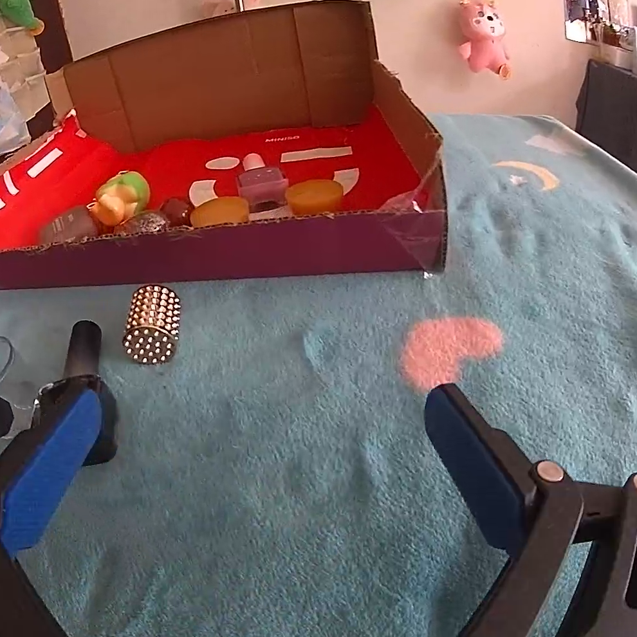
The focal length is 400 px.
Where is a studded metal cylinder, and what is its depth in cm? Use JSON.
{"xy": [154, 316], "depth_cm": 17.1}
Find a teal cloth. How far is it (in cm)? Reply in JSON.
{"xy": [276, 508], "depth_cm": 11.4}
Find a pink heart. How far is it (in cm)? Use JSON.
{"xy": [437, 345], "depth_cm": 15.5}
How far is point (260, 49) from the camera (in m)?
0.360
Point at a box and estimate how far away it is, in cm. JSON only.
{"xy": [258, 69], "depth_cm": 37.3}
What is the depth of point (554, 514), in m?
0.047
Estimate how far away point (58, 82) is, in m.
0.386
